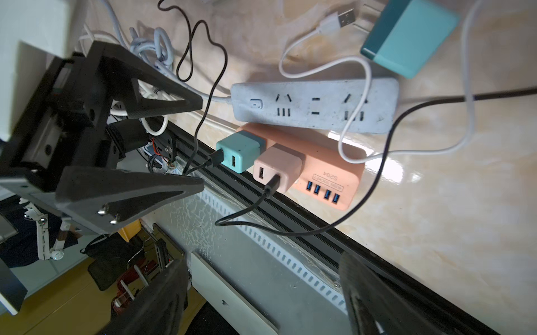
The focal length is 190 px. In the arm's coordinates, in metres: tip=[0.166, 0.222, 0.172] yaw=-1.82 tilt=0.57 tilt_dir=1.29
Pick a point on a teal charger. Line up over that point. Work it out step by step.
Teal charger: pixel (414, 24)
Spot straight below the gripper: (334, 164)
Gap right in the image ≈ 0.038 m
Gap up in the image ≈ 0.112 m
Image right, in the arm's axes = (cos(yaw), sin(yaw)) = (cos(-1.82), sin(-1.82)) = (-0.247, -0.969)
Image up, in the arm's axes = (-sin(yaw), cos(yaw)) = (0.969, -0.247)
Move = gap right · image right + gap up · image up = 0.038 · (-0.247, -0.969) + 0.112 · (0.969, -0.247) = (0.099, -0.064) m
Target = tip + move = (0.166, 0.222) + (0.099, -0.064) = (0.265, 0.158) m
Length of the move = √(0.099² + (-0.064)²) = 0.118 m
Lined up before the move (within 0.02 m)? 0.118 ≥ 0.02, so no
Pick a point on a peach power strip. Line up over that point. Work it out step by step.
Peach power strip: pixel (329, 179)
Spot straight below the gripper: (334, 164)
Gap right in the image ≈ -0.003 m
Gap up in the image ≈ -0.018 m
Image right, in the arm's axes = (cos(yaw), sin(yaw)) = (cos(-1.82), sin(-1.82)) = (-0.247, -0.969)
Image up, in the arm's axes = (-sin(yaw), cos(yaw)) = (0.969, -0.247)
Move = gap right · image right + gap up · image up = -0.003 · (-0.247, -0.969) + (-0.018) · (0.969, -0.247) = (-0.017, 0.007) m
Target = tip + move = (0.166, 0.222) + (-0.017, 0.007) = (0.149, 0.229) m
Length of the move = √((-0.017)² + 0.007²) = 0.018 m
Lined up before the move (within 0.02 m)? 0.018 < 0.02, so yes
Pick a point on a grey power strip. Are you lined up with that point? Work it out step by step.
Grey power strip: pixel (317, 105)
Spot straight below the gripper: (334, 164)
Gap right in the image ≈ -0.024 m
Gap up in the image ≈ 0.055 m
Image right, in the arm's axes = (cos(yaw), sin(yaw)) = (cos(-1.82), sin(-1.82)) = (-0.247, -0.969)
Image up, in the arm's axes = (-sin(yaw), cos(yaw)) = (0.969, -0.247)
Move = gap right · image right + gap up · image up = -0.024 · (-0.247, -0.969) + 0.055 · (0.969, -0.247) = (0.059, 0.010) m
Target = tip + move = (0.166, 0.222) + (0.059, 0.010) = (0.225, 0.232) m
Length of the move = √(0.059² + 0.010²) = 0.060 m
Lined up (within 0.02 m)? 0.060 ≥ 0.02, so no
